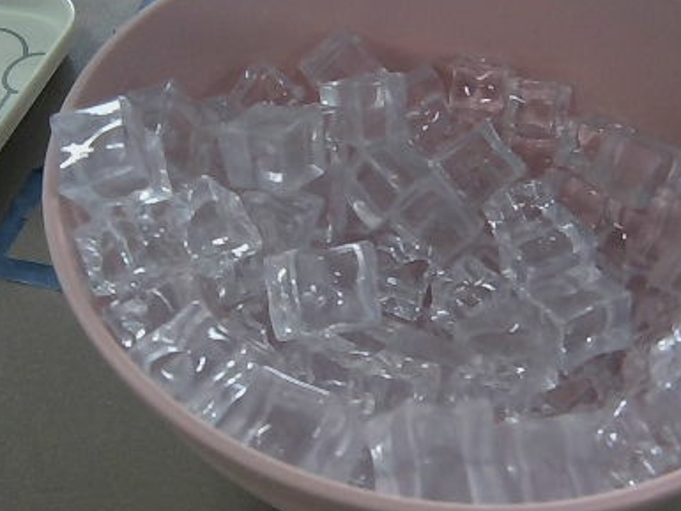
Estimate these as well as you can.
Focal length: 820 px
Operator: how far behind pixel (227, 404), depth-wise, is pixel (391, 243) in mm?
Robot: Pixel (391, 243) is farther from the camera than pixel (227, 404) by 88 mm.
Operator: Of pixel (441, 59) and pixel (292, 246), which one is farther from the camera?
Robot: Of the two, pixel (292, 246) and pixel (441, 59), the farther is pixel (441, 59).
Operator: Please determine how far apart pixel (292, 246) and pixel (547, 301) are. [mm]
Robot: The vector from pixel (292, 246) to pixel (547, 301) has a length of 76 mm.
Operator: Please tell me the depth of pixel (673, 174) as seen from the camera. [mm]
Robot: Measured from the camera, pixel (673, 174) is 255 mm away.
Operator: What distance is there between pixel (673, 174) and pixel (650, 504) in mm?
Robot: distance from pixel (673, 174) to pixel (650, 504) is roughly 134 mm
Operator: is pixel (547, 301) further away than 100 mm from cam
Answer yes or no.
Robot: yes
